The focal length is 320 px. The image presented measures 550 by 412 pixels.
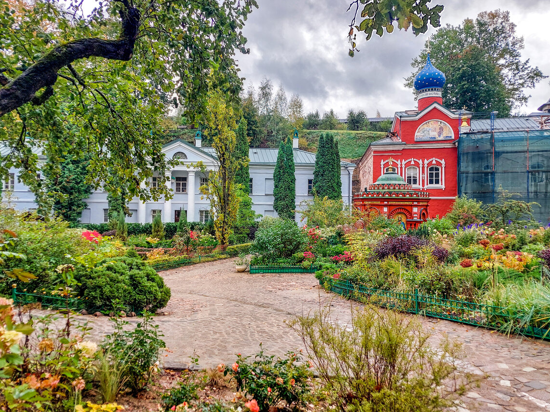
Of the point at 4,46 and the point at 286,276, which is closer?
the point at 4,46

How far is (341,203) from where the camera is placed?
61.8ft

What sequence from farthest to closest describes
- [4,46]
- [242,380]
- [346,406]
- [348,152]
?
1. [348,152]
2. [4,46]
3. [242,380]
4. [346,406]

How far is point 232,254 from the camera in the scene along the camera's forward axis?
17909 mm

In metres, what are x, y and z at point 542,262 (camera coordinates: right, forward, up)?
(6.15, 7.36, -1.29)

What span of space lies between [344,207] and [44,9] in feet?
59.0

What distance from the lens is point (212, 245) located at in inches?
714

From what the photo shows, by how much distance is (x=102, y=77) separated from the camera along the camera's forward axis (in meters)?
5.12

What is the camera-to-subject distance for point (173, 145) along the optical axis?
84.4ft

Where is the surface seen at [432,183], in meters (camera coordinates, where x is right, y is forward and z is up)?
(11.90, 24.12, 1.73)

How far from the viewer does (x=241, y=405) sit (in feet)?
9.27

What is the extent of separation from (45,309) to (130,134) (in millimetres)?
3620

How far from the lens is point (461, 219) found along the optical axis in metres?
16.3

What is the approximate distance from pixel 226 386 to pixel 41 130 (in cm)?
447

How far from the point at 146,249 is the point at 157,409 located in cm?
1569

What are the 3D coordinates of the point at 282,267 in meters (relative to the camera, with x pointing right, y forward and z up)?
(0.28, 12.52, -2.41)

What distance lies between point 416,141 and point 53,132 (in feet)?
80.4

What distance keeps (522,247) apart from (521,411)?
817cm

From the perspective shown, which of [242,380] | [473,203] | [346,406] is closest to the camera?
[346,406]

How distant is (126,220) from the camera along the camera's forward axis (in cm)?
2600

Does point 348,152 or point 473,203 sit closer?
point 473,203

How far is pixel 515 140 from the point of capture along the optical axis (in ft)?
71.5

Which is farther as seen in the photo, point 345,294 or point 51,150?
point 345,294
